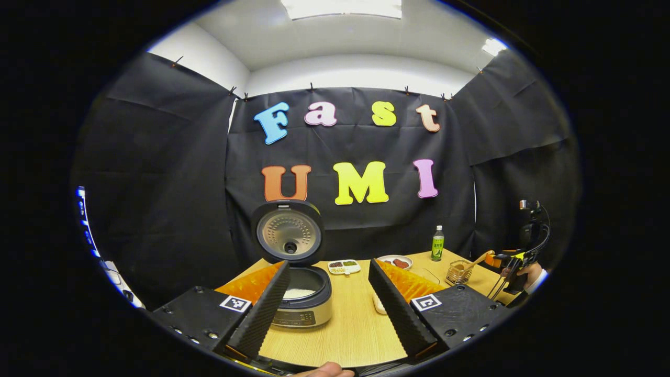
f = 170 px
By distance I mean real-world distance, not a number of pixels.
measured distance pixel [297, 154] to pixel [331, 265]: 76 centimeters
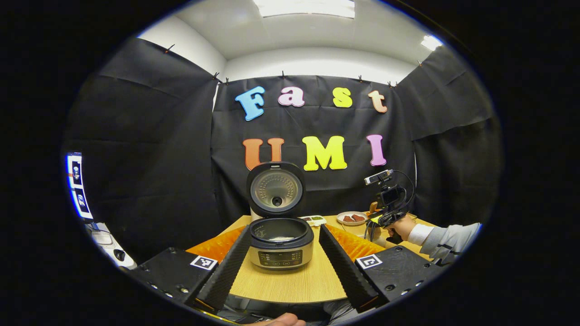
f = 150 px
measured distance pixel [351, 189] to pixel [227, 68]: 190 centimeters
